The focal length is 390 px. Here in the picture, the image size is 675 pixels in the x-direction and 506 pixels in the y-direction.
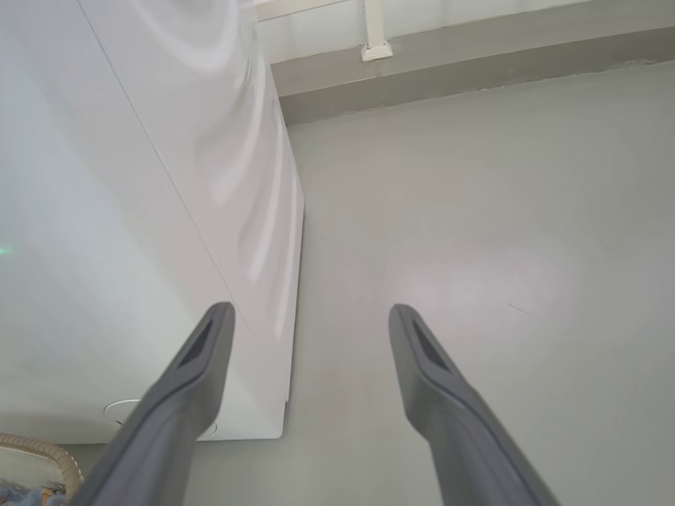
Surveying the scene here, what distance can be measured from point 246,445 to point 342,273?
0.927 feet

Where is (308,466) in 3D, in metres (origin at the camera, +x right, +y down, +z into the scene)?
(-0.032, 0.229, 0.402)

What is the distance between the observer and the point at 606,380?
1.421 ft

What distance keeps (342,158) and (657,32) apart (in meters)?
0.701

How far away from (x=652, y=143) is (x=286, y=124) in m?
0.743

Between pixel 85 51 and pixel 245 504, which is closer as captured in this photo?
pixel 85 51

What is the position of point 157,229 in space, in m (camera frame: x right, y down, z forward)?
(-0.098, -0.013, 0.206)

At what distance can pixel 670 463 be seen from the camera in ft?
1.201

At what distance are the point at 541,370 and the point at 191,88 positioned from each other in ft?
1.472

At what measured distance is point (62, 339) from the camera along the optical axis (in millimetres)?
263

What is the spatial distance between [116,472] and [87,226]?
172 millimetres

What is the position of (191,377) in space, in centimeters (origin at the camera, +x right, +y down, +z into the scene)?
(-3.0, 2.5, 7.6)

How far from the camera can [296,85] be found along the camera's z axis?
3.236 ft

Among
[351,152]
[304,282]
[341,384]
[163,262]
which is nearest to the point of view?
[163,262]

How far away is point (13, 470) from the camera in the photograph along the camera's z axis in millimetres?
349

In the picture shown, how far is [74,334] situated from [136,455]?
25.2cm

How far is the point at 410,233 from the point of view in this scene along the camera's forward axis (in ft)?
2.136

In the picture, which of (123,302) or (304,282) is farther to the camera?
(304,282)

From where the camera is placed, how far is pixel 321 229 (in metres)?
0.690

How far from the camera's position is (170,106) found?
0.238 meters

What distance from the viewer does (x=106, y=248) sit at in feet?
0.664

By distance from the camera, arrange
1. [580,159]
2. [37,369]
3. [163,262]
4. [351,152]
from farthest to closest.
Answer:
[351,152], [580,159], [37,369], [163,262]

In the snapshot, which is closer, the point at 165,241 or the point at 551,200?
the point at 165,241
